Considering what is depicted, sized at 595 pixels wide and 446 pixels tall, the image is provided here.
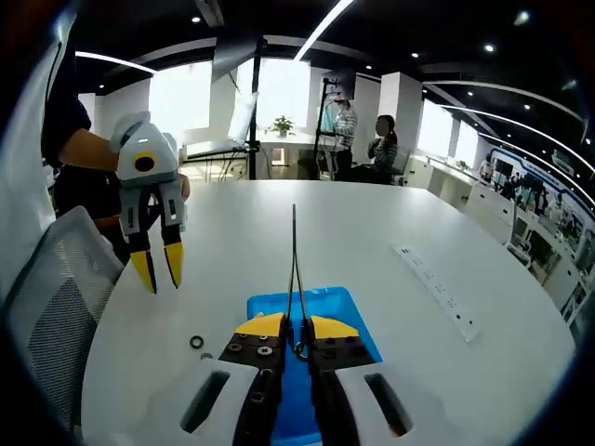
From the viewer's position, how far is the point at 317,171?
2.320 metres

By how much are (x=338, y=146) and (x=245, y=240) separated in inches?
80.85

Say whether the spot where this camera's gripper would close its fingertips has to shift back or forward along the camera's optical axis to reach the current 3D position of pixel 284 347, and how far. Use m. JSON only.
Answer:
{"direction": "back", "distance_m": 0.047}

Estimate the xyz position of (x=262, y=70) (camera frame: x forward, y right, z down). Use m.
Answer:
(3.041, -0.742, -3.251)

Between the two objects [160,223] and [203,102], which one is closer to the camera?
[160,223]

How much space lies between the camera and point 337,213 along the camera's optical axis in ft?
1.760

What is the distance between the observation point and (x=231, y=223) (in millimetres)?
444

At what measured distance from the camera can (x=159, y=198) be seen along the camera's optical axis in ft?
0.622

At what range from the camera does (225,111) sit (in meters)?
3.424

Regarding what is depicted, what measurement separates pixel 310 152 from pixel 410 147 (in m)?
2.525

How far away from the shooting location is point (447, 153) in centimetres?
396.6

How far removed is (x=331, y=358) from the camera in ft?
0.211

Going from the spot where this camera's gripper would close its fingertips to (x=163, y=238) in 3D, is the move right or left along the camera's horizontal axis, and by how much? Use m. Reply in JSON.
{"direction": "left", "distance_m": 0.153}

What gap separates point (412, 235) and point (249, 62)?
4.378 m

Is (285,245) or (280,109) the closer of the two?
(285,245)

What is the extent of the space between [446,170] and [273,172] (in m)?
2.876

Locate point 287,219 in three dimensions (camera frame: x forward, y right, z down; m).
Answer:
(0.480, -0.027, -0.019)

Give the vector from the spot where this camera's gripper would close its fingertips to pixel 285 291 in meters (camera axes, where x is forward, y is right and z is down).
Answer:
(0.160, -0.023, 0.034)

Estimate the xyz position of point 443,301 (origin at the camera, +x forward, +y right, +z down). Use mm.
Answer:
(267, 265, 135)

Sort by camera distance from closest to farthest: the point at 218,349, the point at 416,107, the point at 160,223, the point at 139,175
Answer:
the point at 139,175 < the point at 218,349 < the point at 160,223 < the point at 416,107

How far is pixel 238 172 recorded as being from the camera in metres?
3.269

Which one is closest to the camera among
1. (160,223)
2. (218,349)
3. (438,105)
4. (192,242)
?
(218,349)

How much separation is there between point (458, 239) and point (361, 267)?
1.357 ft

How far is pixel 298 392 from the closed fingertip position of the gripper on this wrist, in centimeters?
11.5

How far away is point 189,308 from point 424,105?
5398mm

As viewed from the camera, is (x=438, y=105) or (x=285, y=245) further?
(x=438, y=105)

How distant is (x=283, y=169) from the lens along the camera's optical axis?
10.750 ft
